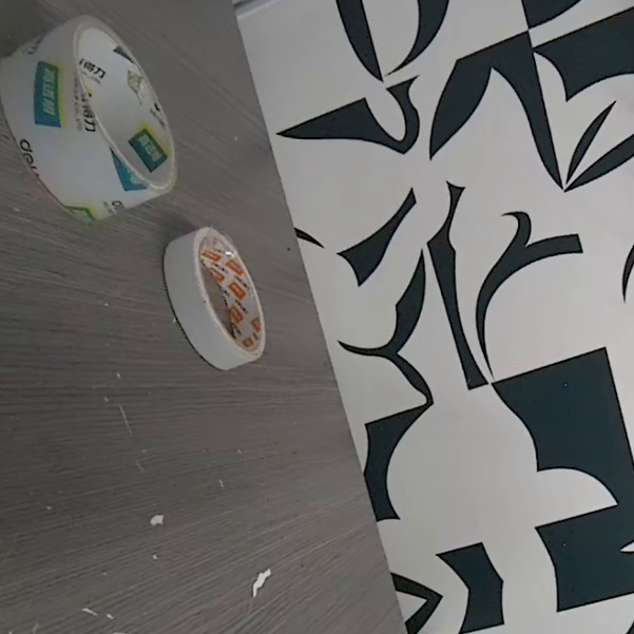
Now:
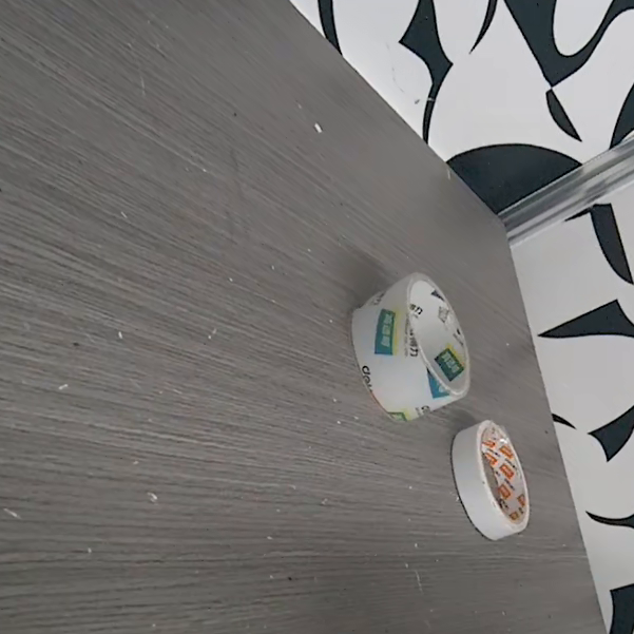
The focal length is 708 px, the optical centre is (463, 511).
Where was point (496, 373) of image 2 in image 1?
[221, 173]
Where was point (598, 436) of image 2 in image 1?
[348, 257]
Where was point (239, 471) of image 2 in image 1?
out of view
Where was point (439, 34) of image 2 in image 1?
out of view
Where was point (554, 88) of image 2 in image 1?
out of view
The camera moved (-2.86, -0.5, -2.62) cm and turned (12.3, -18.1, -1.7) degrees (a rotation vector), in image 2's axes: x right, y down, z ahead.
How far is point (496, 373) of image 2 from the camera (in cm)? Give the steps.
Same point in image 1: (221, 173)
Lens distortion: small, but non-square pixels can throw off triangulation
Estimated depth ≈ 72.3 cm
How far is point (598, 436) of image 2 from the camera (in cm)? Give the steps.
Same point in image 1: (348, 257)
Lens distortion: small, but non-square pixels can throw off triangulation
Estimated depth ≈ 88.4 cm
